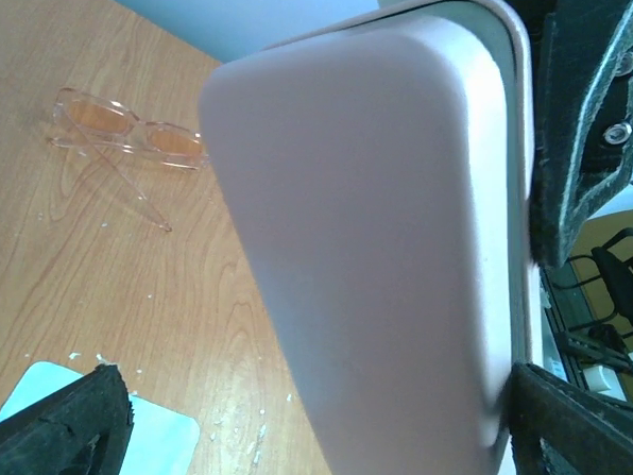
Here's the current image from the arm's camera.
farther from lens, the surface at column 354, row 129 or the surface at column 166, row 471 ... the surface at column 166, row 471
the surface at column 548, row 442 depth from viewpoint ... 8 centimetres
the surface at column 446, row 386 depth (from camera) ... 9 centimetres
